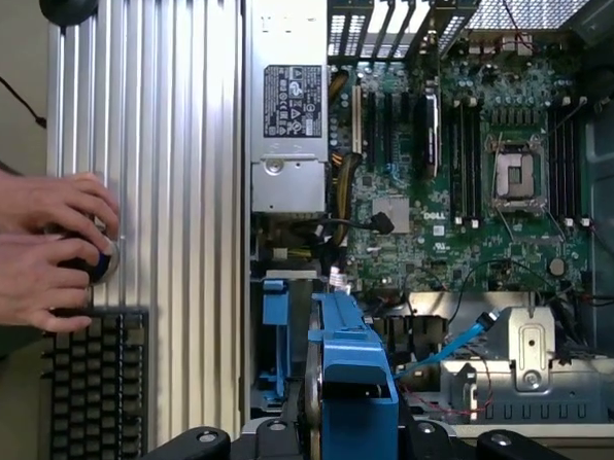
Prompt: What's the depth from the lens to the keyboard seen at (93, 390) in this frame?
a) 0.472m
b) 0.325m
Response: a) 0.472m

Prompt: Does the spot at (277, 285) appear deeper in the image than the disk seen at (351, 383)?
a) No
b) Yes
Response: b) Yes

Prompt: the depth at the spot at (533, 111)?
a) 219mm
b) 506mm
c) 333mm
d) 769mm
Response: b) 506mm

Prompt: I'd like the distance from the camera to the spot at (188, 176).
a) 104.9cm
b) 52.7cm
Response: b) 52.7cm

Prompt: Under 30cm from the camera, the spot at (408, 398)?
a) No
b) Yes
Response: a) No

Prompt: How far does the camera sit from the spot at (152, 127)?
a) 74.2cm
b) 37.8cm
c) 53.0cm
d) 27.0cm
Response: c) 53.0cm

